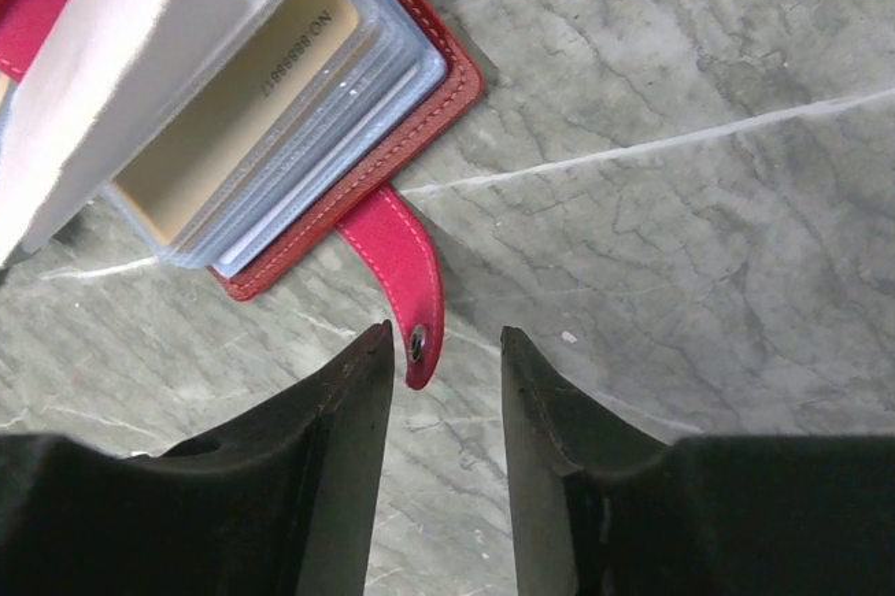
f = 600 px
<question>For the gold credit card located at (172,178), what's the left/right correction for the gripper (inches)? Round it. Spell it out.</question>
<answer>Left three inches.</answer>
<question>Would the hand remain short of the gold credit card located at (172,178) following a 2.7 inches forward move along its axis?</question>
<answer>No.</answer>
